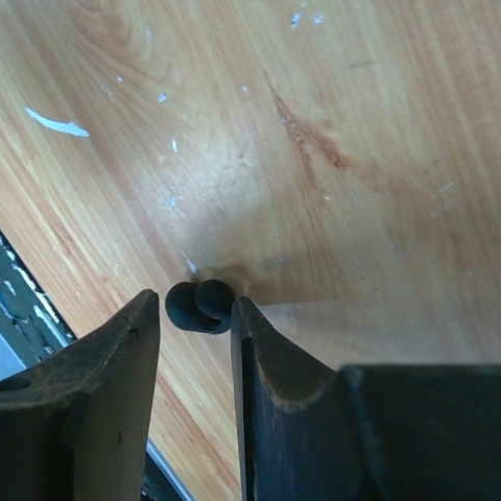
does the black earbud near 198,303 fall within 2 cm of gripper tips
yes

